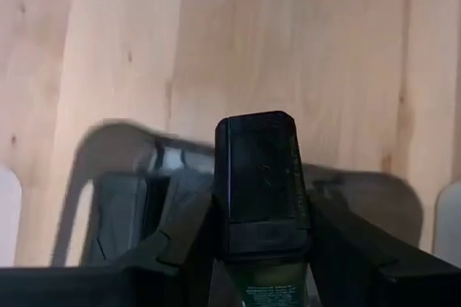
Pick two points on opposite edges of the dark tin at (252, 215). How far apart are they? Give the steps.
Actual span ≈ 2.7 cm
Endpoints: (220, 218), (307, 210)
Span in pixels = √((307 − 220)² + (218 − 210)²) = 87 px
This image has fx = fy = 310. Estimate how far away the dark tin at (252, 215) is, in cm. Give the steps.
Depth = focal length × actual span / span in pixels = 310 × 2.7 / 87 = 9.6 cm
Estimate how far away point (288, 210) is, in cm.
9.4
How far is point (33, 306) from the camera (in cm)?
3.6
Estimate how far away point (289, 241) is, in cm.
9.0
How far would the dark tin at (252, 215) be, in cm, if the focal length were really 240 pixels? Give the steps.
Depth = focal length × actual span / span in pixels = 240 × 2.7 / 87 = 7.4 cm
